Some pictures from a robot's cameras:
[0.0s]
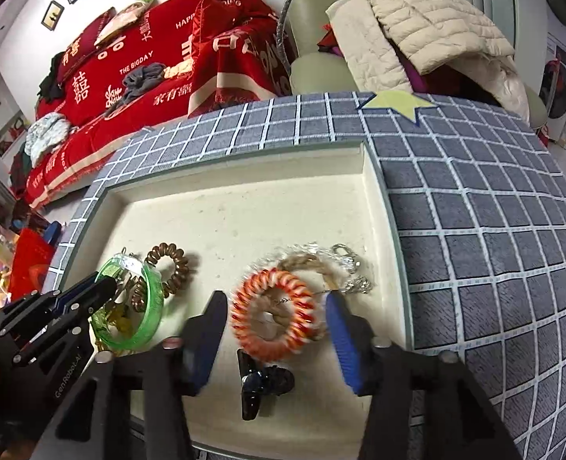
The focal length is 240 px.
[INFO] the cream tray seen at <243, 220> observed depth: 7.7 inches
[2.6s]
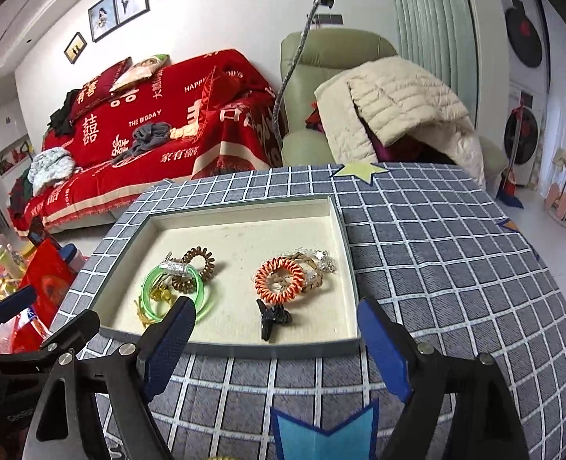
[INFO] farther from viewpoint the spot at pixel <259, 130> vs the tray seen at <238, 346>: the spot at pixel <259, 130>
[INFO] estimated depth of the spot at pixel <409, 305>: 8.2 inches
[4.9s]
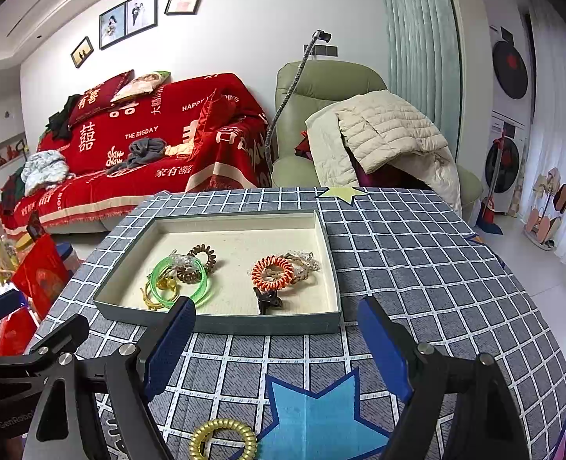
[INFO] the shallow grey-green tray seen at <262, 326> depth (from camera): 8.6 inches
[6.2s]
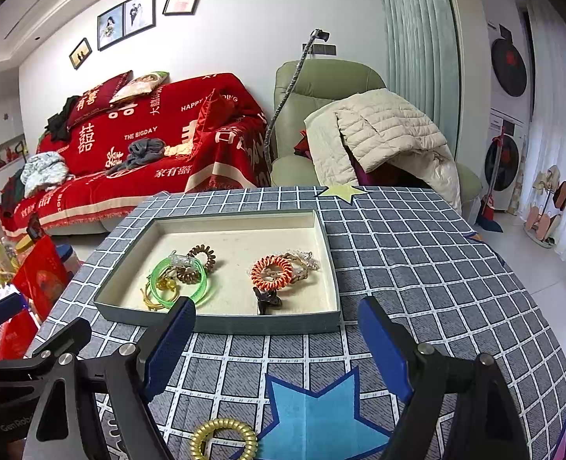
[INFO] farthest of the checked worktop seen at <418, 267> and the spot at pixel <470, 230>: the spot at pixel <470, 230>
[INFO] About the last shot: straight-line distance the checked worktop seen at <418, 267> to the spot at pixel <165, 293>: 13.7 inches
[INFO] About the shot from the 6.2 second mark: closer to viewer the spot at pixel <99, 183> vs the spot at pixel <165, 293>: the spot at pixel <165, 293>
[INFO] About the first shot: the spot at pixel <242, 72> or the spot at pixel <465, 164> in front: the spot at pixel <465, 164>
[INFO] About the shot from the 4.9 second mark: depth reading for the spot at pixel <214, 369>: 7.6 inches
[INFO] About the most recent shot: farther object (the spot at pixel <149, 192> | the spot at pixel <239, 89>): the spot at pixel <239, 89>
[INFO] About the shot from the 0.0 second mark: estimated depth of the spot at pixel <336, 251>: 6.4 inches
